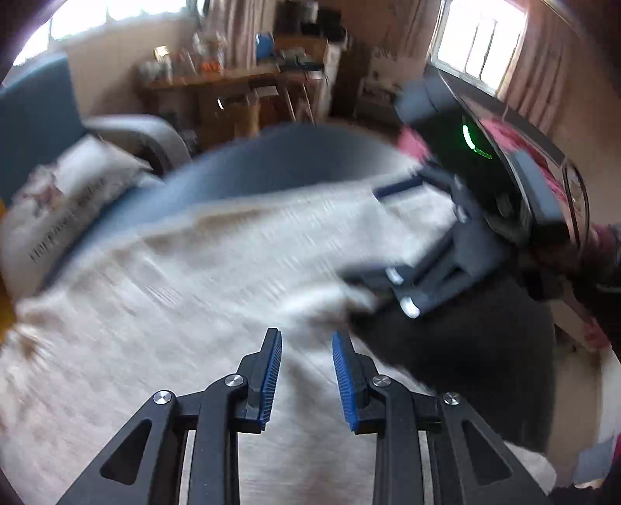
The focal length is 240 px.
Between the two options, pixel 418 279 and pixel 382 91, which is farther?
pixel 382 91

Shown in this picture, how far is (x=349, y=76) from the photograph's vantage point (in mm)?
1592

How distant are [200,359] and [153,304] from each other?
4.5 cm

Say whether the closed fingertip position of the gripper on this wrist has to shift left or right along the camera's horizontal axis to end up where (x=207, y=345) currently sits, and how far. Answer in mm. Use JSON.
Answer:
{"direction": "left", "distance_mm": 52}

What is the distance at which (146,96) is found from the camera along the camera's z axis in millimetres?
714

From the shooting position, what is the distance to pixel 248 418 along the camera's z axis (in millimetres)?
64

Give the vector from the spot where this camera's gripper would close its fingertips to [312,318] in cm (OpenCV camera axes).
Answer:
(0.4, -0.8, 0.3)

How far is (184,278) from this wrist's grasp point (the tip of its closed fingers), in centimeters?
8.0

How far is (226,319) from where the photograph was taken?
0.413 ft

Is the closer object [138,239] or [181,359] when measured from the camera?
[181,359]

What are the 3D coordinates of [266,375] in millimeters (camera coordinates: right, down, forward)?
(-15, 39, 82)

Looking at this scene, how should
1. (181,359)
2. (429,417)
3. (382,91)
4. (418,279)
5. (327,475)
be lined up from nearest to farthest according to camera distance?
(429,417), (327,475), (181,359), (418,279), (382,91)

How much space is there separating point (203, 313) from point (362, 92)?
2543mm

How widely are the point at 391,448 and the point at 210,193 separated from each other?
21.2 cm

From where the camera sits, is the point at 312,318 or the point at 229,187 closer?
the point at 312,318

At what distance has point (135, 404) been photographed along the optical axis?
0.09 meters

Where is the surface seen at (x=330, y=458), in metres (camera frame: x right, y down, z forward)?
(0.012, 0.091, 0.089)

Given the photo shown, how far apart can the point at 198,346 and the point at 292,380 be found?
2.06 inches

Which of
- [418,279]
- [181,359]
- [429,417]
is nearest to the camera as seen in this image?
[429,417]

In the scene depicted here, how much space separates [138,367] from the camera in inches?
3.94

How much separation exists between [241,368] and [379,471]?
0.204 feet

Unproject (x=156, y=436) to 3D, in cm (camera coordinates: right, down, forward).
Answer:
(-4.2, 4.7, 4.6)

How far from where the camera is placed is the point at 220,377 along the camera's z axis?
0.352ft

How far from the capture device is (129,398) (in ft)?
0.29

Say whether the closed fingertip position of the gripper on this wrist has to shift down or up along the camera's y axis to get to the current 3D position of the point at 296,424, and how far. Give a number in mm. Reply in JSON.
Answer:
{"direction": "down", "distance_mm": 39}

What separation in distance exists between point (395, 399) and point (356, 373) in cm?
2.0

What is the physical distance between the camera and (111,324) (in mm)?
108
